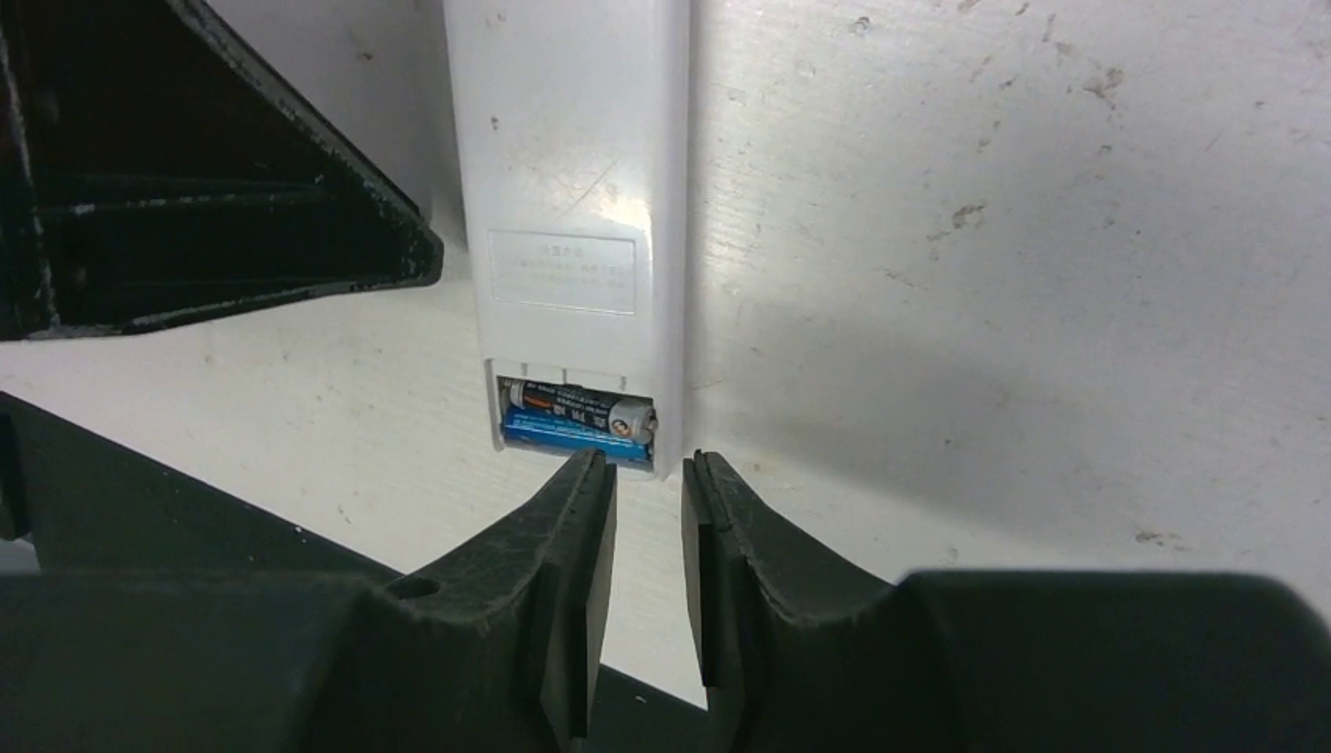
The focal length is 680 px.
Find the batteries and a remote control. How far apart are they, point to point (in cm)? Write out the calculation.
Batteries: at (573, 425), depth ~ 18.2 cm
Remote control: at (567, 189), depth ~ 15.4 cm
Gap in the image plane ~ 5.6 cm
Depth gap = 18.2 - 15.4 = 2.8 cm
Total distance = sqrt(gap in the image plane**2 + depth gap**2) = sqrt(5.6**2 + 2.8**2) = 6.3 cm
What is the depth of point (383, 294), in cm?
20.5
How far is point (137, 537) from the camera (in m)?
0.295
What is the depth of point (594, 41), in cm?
14.0
